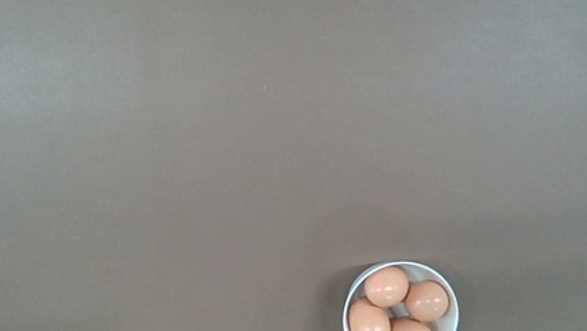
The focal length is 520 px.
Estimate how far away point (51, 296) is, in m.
0.559
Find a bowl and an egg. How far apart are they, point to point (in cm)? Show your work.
Bowl: pixel (445, 327), depth ≈ 53.1 cm
Egg: pixel (367, 318), depth ≈ 52.5 cm
Offset in the image plane ≈ 8.2 cm
Depth offset = 53.1 - 52.5 = 0.6 cm
Straight-line distance = sqrt(offset in the image plane^2 + depth offset^2) = sqrt(8.2^2 + 0.6^2) = 8.2 cm
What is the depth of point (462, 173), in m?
0.557
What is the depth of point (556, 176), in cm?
56.1
